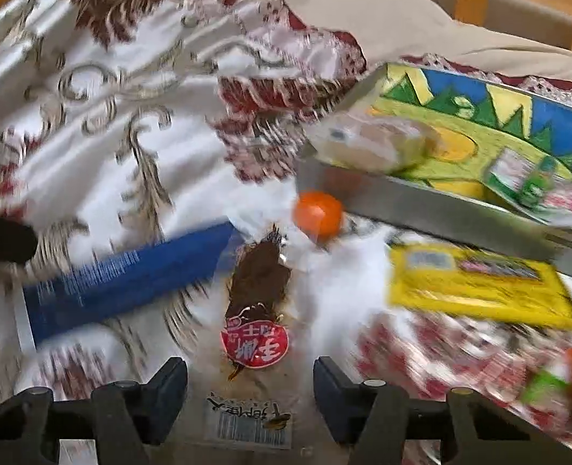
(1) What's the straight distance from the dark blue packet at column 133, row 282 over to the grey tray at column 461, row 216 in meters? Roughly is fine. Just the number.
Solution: 0.19
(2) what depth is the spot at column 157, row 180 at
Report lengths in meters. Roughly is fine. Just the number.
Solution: 0.27
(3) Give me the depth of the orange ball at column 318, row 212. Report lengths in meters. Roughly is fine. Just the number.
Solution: 0.25
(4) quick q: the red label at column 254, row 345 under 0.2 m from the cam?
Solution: yes
